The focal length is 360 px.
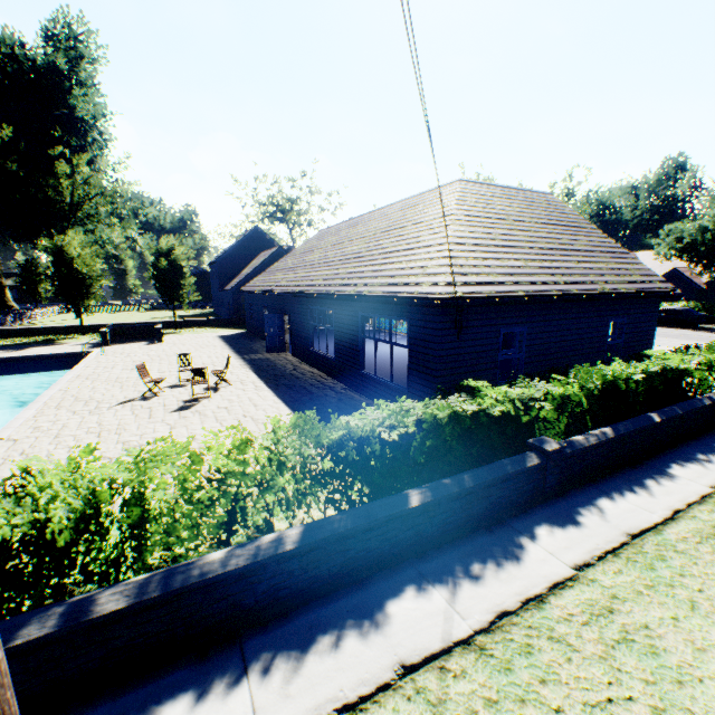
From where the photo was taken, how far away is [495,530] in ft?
17.7

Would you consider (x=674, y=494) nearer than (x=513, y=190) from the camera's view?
Yes

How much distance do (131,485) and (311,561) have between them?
7.27 ft

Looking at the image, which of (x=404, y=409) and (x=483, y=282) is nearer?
(x=404, y=409)

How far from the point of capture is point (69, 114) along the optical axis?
40.5 metres

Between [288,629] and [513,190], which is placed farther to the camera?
[513,190]

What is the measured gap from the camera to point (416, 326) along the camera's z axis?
9.26m

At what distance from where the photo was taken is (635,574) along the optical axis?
4543 millimetres

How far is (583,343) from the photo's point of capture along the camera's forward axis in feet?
37.0

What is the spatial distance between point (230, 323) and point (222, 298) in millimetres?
10377

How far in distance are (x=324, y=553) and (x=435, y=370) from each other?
211 inches

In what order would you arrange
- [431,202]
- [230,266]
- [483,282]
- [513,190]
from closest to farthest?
[483,282], [431,202], [513,190], [230,266]

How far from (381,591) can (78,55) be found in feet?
207

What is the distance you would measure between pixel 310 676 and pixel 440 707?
121 centimetres

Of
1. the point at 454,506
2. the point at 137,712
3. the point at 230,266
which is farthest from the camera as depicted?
the point at 230,266

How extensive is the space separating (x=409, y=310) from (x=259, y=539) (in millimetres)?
6726

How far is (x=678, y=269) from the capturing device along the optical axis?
3944 centimetres

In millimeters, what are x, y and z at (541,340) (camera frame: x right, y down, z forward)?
(5297, -499, 10305)

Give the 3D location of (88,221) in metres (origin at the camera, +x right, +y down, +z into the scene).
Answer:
(-35.35, -17.86, 47.03)

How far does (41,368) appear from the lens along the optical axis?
20734 millimetres

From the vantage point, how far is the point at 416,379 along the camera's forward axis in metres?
9.48

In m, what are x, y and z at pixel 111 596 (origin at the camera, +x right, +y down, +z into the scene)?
(-2.37, 2.30, 3.44)

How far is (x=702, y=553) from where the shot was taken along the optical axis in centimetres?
489
